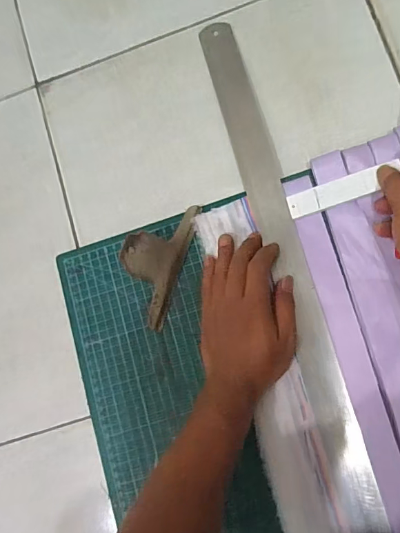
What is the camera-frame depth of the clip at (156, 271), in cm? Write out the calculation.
Edge pixels: (196, 205), (152, 330)
Real size parallel to the image plane ~ 14.0 cm
Apparent size = sqrt((196 - 152)**2 + (330 - 205)**2) = 133 px
Focal length ~ 410 px
Distance = focal length * real size / apparent size = 410 * 14.0 / 133 = 43.2 cm
